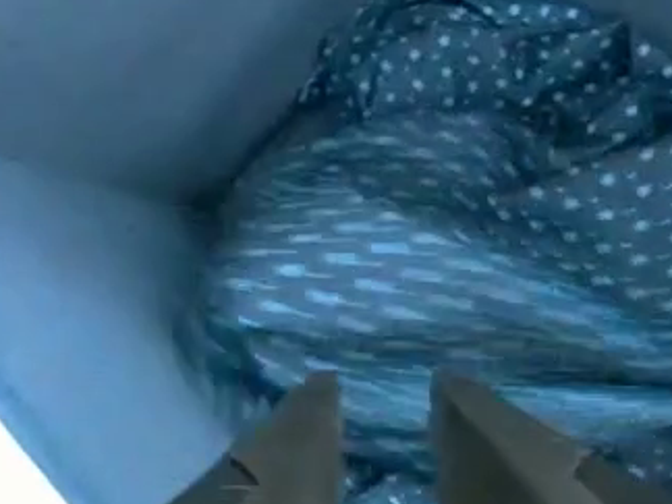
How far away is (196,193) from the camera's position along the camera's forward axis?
358 mm

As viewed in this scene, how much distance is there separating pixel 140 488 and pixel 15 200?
0.105 m

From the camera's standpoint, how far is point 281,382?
10.34 inches

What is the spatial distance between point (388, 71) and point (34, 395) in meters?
0.243

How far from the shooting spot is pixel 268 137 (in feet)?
1.232

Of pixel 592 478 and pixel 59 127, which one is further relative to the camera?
pixel 59 127

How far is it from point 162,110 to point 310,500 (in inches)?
9.23

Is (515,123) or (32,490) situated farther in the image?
(32,490)

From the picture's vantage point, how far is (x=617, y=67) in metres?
0.336

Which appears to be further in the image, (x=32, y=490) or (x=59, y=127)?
(x=32, y=490)

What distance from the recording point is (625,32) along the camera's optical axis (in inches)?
12.96

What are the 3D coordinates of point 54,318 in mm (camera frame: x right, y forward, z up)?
(-84, 201, -20)

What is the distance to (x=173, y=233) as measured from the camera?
32.4 cm

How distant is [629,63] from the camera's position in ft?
1.103

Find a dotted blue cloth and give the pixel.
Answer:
(546,276)

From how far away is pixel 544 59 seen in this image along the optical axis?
338 millimetres

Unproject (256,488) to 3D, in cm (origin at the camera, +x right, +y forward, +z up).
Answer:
(-0.8, 6.6, -2.4)
